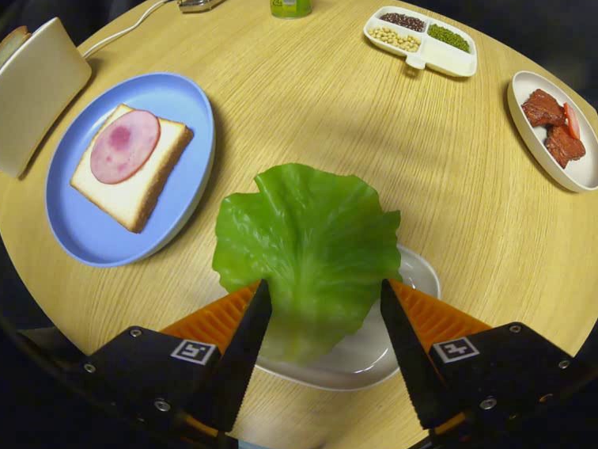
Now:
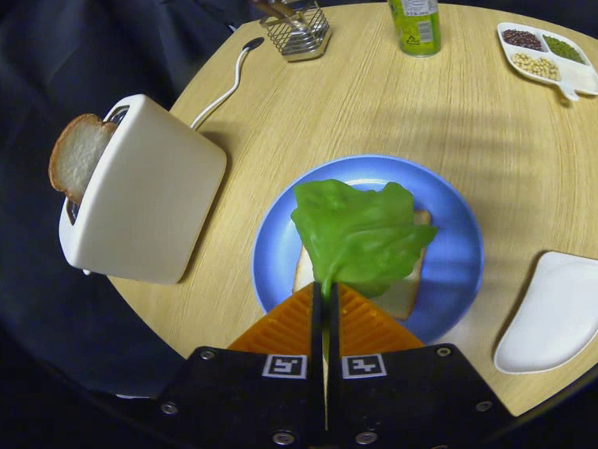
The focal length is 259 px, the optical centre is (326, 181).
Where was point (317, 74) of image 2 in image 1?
[193, 22]
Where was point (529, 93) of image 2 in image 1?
[370, 57]
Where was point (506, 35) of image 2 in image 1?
[387, 15]
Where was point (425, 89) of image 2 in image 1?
[263, 40]
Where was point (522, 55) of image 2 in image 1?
[387, 29]
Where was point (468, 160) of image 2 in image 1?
[257, 97]
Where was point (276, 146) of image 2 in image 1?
[125, 72]
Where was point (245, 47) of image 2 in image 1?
out of view
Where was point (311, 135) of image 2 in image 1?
[151, 66]
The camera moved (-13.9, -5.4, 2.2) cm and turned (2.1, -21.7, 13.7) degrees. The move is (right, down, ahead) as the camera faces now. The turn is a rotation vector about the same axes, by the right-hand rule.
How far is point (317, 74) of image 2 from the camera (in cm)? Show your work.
In image 1: (193, 22)
Lens distortion: too large to triangulate
Estimated depth: about 37.0 cm
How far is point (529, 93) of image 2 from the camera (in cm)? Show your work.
In image 1: (370, 57)
Lens distortion: too large to triangulate
Estimated depth: about 22.9 cm
